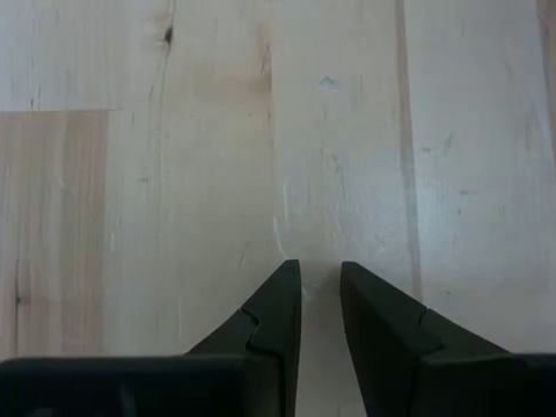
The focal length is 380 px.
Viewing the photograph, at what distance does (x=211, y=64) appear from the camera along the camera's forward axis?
0.122 m

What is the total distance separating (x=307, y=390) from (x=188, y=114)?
0.091 m

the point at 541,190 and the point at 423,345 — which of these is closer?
the point at 423,345

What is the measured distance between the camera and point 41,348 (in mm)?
111

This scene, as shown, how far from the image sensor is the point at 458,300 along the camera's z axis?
4.32 inches

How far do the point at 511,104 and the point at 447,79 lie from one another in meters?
0.022

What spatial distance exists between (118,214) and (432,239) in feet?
0.314

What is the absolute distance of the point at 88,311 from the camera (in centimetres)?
11.2

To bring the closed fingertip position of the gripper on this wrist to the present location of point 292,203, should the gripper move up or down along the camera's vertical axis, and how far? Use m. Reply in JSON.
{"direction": "up", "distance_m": 0.021}

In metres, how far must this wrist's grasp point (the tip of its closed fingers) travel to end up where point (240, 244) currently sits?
0.025

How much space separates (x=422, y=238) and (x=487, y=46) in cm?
6.7

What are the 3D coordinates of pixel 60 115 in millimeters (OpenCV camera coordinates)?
(-70, -30, 121)

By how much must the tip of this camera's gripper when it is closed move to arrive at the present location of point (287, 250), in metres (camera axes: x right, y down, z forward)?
(-0.009, -0.007, 0.004)

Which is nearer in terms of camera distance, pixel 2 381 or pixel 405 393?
pixel 2 381

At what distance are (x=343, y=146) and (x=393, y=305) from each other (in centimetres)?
5.7

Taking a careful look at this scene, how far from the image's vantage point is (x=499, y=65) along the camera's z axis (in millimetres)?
120

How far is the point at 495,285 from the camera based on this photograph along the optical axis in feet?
0.361

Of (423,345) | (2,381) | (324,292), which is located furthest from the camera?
(324,292)

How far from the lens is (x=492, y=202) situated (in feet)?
0.373

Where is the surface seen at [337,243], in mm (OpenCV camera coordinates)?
(18, 11, 113)

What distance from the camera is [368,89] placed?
0.120 metres

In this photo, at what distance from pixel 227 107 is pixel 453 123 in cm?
7.1

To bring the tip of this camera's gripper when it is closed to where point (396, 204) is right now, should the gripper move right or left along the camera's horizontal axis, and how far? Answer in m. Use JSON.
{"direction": "right", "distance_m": 0.024}

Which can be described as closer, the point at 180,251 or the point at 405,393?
the point at 405,393

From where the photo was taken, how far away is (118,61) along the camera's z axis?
0.123 m

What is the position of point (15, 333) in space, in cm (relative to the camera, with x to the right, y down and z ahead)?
(-7.8, 3.7, 11.2)

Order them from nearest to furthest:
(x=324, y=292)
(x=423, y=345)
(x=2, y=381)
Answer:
(x=2, y=381) → (x=423, y=345) → (x=324, y=292)
